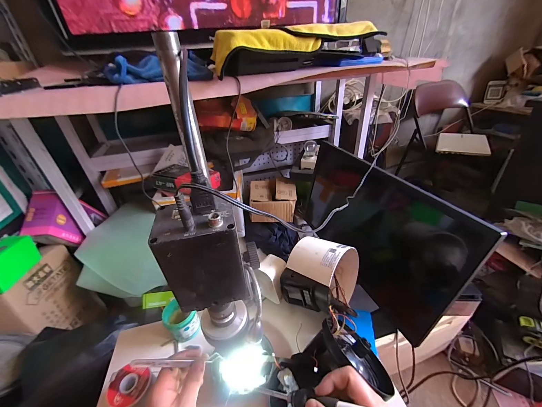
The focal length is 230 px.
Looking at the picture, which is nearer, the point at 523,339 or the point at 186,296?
the point at 186,296

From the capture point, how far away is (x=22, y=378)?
584mm

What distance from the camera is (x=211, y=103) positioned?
0.964 m

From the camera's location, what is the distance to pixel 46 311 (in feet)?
2.506

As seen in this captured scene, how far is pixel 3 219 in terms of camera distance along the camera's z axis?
0.714m

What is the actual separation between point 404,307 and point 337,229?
604 millimetres

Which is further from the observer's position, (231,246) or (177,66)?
(177,66)

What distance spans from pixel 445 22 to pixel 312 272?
187.4 cm

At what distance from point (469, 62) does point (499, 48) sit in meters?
0.227

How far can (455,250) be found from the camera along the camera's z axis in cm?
59.1

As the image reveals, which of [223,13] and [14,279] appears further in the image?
[223,13]

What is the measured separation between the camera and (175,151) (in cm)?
101.2

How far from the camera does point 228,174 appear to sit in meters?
1.061

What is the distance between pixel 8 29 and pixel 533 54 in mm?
2848

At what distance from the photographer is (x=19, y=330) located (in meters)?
0.719

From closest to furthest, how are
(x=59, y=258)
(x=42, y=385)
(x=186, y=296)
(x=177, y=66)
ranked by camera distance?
(x=186, y=296) < (x=177, y=66) < (x=42, y=385) < (x=59, y=258)

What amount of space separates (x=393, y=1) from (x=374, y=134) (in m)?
0.819

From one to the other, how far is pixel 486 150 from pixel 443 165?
1.775 feet

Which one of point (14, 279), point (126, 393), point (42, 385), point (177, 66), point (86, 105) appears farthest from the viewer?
point (14, 279)

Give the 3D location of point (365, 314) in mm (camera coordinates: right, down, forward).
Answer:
(203, 237, 490)

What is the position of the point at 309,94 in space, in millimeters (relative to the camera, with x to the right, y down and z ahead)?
(227, -649, 1366)

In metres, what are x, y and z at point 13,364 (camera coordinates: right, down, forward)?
(-0.718, 0.449, 0.640)

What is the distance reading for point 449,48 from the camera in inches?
59.68
